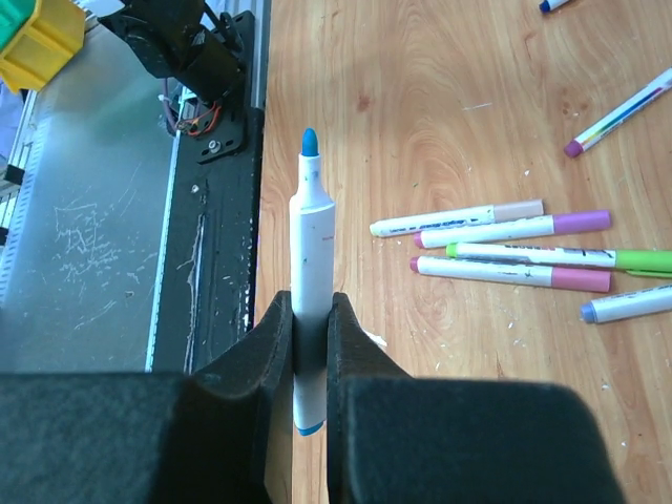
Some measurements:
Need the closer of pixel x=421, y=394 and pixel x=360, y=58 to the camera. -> pixel x=421, y=394
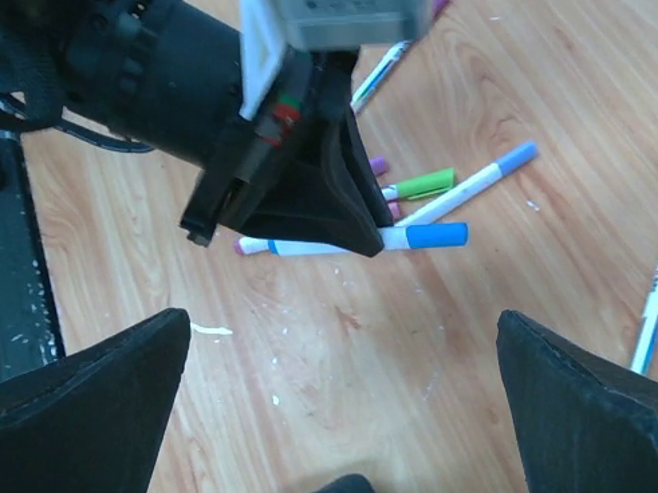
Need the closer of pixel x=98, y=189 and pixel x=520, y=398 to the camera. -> pixel x=520, y=398
